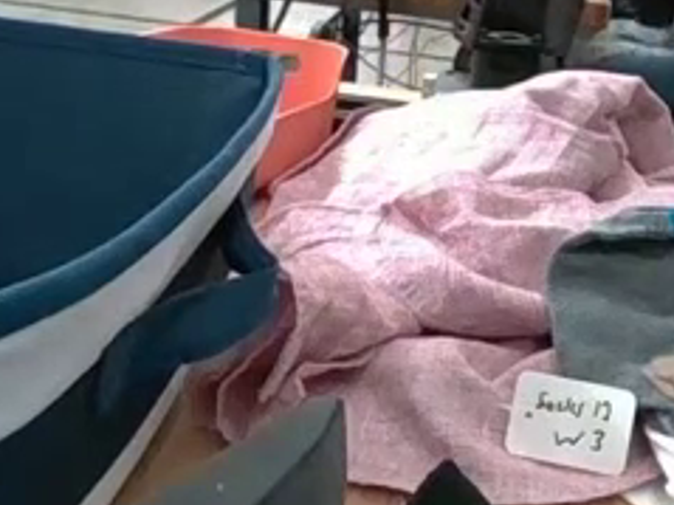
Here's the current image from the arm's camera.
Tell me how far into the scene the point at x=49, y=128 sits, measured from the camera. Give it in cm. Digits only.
47
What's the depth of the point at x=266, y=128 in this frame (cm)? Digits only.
37
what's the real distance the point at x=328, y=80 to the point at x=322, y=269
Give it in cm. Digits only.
32
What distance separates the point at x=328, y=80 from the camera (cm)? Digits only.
70
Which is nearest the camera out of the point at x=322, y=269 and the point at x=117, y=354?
point at x=117, y=354
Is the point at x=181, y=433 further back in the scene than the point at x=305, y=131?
No.
